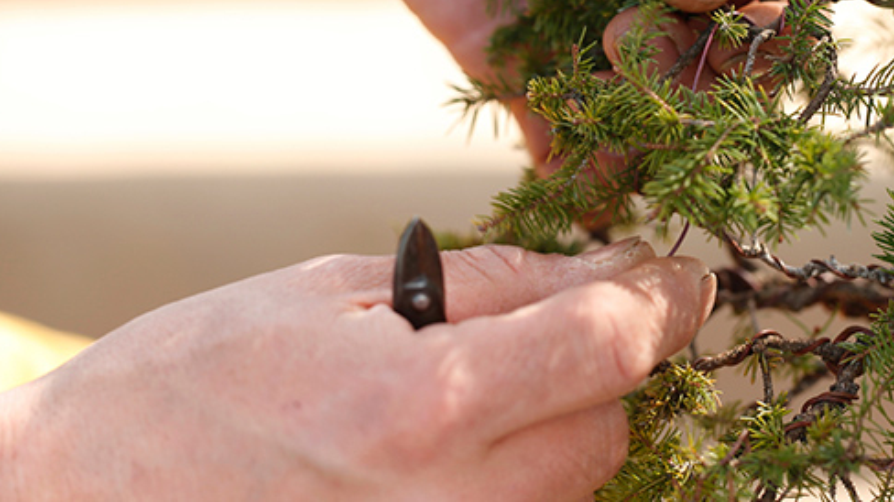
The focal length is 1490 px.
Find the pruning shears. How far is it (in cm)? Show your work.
Location: (418, 277)
Edges: (416, 217), (422, 327)
Span in pixels = √((422 - 416)² + (327 - 217)²) = 110 px
Real span ≈ 2.3 cm
Depth = focal length · real span / span in pixels = 1490 · 2.3 / 110 = 31.2 cm
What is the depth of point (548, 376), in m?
0.30
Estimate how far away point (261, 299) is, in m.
0.32
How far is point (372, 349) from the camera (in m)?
0.30
